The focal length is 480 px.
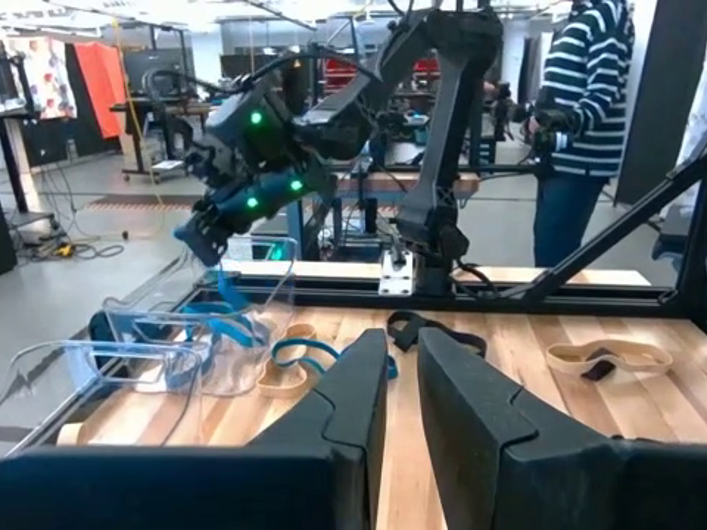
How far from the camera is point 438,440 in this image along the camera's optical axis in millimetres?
86

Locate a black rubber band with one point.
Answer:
[407, 336]

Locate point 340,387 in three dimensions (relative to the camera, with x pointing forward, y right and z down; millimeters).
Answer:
(74, -2, 19)

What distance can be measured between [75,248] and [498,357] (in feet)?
12.545

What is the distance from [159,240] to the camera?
3796 millimetres

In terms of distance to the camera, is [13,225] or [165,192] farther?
[165,192]

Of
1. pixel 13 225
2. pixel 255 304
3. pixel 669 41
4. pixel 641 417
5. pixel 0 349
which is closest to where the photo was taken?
pixel 641 417

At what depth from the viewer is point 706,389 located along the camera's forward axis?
0.510m

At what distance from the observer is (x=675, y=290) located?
0.659m

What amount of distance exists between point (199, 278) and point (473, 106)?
49.4 cm

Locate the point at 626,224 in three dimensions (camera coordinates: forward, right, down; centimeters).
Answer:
(63.2, 36.8, -5.5)

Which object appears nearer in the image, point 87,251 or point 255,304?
point 255,304

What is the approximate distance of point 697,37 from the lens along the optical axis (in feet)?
10.416

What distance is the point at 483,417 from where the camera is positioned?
0.214ft

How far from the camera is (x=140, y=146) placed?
5509mm

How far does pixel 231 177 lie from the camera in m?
0.522

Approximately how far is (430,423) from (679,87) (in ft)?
13.625

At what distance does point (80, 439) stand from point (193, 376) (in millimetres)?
141

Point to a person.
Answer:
(581, 118)
